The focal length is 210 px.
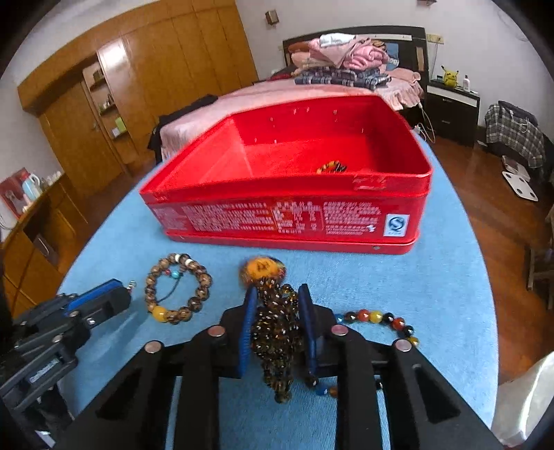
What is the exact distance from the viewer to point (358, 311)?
11.5cm

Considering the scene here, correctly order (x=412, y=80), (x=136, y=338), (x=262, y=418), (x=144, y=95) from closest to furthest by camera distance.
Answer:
(x=262, y=418) < (x=136, y=338) < (x=412, y=80) < (x=144, y=95)

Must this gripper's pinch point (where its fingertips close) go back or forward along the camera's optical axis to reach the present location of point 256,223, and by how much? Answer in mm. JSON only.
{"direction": "forward", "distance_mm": 25}

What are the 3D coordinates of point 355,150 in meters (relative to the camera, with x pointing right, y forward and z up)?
(0.107, 0.261, 0.118)

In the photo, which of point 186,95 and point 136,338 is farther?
point 186,95

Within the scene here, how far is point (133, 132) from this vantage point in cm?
219.1

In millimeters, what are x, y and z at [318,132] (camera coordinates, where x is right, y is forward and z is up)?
(64, 297, 161)

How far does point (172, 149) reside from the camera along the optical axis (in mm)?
1218

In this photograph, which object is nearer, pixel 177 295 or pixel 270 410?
pixel 270 410

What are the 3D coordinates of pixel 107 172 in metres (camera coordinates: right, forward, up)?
(-2.637, 2.430, 0.999)

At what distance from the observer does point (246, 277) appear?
0.148m

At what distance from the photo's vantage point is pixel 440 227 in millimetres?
144

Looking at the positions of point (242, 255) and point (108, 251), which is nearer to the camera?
point (242, 255)

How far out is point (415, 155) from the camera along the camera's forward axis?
0.392 feet

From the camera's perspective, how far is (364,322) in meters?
0.115

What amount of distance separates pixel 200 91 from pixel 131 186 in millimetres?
1765

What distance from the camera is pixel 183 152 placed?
228 millimetres

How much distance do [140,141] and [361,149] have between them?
10.312 feet

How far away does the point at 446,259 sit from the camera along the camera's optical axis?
12.4 cm

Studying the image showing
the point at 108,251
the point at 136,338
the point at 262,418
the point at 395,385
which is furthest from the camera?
the point at 108,251

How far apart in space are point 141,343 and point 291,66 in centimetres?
280.9

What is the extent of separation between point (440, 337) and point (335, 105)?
30.2 cm

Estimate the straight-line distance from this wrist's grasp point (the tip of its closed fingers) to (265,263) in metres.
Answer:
0.026

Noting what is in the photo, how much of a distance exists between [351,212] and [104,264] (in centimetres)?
31.2

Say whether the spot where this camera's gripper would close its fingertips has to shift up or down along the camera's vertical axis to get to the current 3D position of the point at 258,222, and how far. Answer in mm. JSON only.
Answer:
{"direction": "up", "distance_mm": 46}

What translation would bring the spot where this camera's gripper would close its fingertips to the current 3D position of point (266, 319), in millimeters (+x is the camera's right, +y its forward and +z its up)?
(-6, -26, -6)

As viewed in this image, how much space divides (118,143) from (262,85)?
2.221 m
